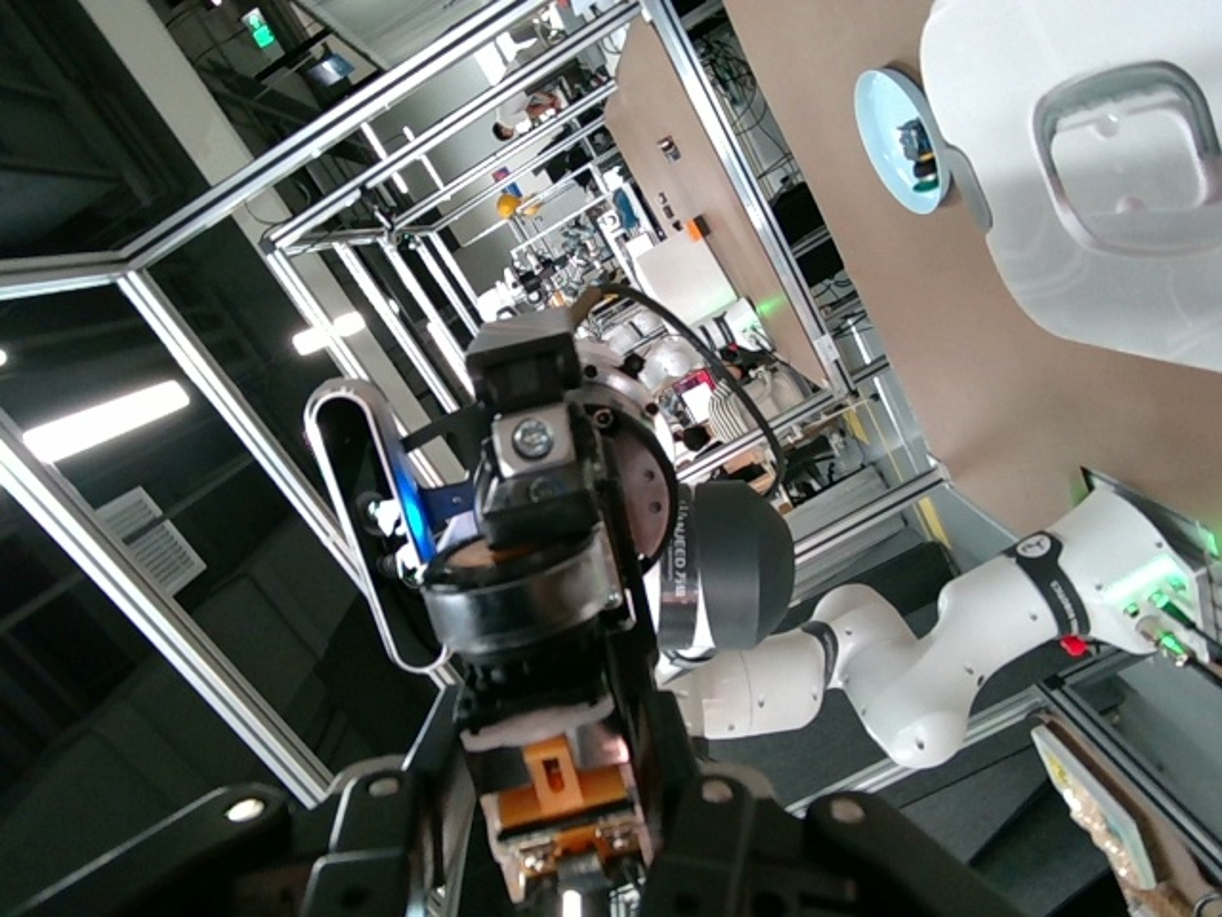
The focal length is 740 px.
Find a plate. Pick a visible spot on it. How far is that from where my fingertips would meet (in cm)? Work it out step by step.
Where the fingertips would meet: at (566, 730), depth ≈ 16.4 cm
Plate: at (888, 100), depth ≈ 84.8 cm
Forward = object depth - fingertip depth = 84.8 - 16.4 = 68.4 cm
Right of the fingertips ≈ 32.7 cm
Down from the fingertips ≈ -47.7 cm
Distance = √(forward² + right² + down²) = √(68.4² + 32.7² + (-47.7)²) = 89.6 cm
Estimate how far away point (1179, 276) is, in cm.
36.9
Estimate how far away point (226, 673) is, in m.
1.016
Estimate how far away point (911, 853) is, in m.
0.099
